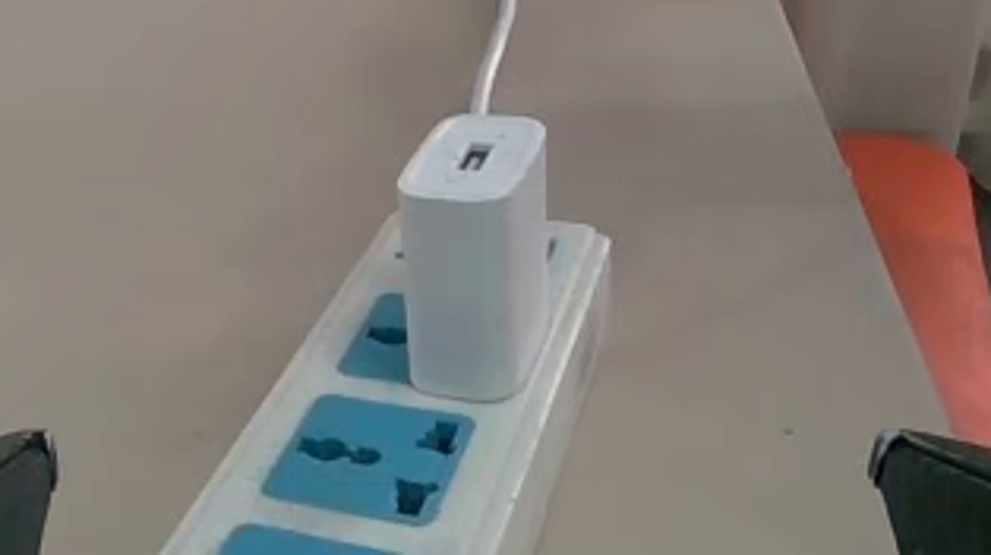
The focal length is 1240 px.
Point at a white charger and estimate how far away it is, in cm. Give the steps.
Location: (471, 253)
Endpoints: (470, 114), (478, 398)
Apparent size = sqrt((478 - 470)^2 + (398 - 114)^2) = 284 px
Real size: about 5.8 cm
Distance from the camera = focal length * real size / apparent size = 1240 * 5.8 / 284 = 25.3 cm
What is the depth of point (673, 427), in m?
0.297
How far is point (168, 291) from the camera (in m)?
0.362
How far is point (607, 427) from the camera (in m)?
0.299
